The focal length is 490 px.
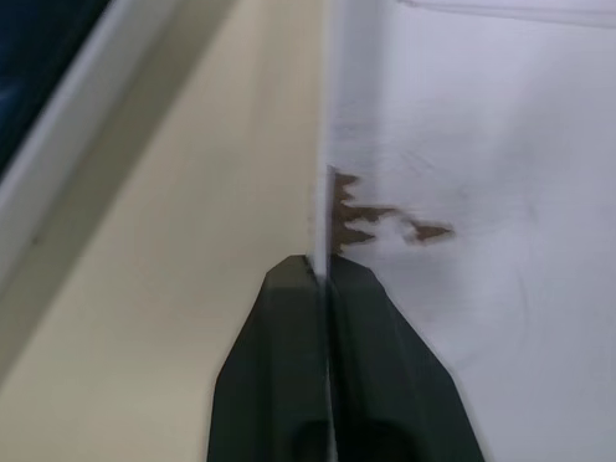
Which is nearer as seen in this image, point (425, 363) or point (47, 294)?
point (425, 363)

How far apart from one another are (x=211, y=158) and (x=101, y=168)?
0.085 ft

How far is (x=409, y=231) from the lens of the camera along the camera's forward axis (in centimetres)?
10.3

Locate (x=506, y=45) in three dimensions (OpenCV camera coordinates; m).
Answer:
(0.041, -0.039, 0.106)

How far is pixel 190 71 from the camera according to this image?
113mm

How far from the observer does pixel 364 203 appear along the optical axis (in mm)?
102

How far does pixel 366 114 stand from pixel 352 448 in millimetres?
66

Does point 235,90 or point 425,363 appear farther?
point 235,90

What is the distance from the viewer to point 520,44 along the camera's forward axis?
0.350ft

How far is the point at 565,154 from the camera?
0.354 feet

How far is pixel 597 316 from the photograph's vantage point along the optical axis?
0.353 feet

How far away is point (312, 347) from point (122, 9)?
0.070m

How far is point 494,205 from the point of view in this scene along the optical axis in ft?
0.345

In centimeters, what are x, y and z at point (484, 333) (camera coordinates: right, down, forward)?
(3.7, 2.1, 10.5)

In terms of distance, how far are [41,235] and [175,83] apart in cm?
4.7

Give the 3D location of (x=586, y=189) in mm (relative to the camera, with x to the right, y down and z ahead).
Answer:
(59, -9, 108)

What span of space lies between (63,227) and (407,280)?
0.078 metres

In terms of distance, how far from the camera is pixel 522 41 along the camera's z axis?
0.107m

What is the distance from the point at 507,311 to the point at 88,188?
9.6 centimetres

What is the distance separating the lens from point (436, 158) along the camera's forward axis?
0.104 m
